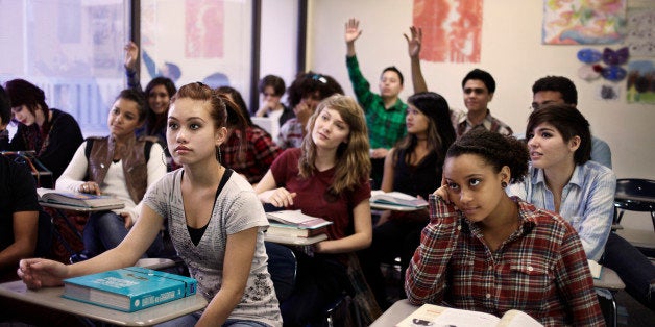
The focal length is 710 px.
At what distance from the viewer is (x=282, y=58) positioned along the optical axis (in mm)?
7215

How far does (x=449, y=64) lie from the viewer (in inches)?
259

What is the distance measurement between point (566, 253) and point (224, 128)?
3.59 feet

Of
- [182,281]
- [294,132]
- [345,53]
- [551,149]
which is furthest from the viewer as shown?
[345,53]

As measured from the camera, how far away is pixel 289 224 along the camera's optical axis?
290 centimetres

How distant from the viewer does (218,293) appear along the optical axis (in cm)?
200

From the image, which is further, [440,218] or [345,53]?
[345,53]

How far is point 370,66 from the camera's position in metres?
6.97

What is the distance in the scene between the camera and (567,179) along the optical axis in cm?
302

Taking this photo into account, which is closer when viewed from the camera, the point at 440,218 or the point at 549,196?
the point at 440,218

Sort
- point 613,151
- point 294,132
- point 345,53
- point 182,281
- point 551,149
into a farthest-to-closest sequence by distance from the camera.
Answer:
point 345,53
point 613,151
point 294,132
point 551,149
point 182,281

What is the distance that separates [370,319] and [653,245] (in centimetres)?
206

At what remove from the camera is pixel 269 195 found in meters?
3.24

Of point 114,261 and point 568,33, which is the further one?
point 568,33

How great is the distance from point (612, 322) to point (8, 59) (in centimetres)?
386

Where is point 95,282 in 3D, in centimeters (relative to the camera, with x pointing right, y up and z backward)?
(-58, -30, -178)

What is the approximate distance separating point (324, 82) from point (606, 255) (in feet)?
7.83

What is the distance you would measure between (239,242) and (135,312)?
45cm

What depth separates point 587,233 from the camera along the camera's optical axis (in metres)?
2.87

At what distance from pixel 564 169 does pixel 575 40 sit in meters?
3.36

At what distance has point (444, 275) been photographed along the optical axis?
203 cm

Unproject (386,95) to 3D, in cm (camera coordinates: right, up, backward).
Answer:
(48, 56, -579)

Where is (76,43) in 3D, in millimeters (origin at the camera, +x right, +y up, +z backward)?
(-1761, 846, -4969)
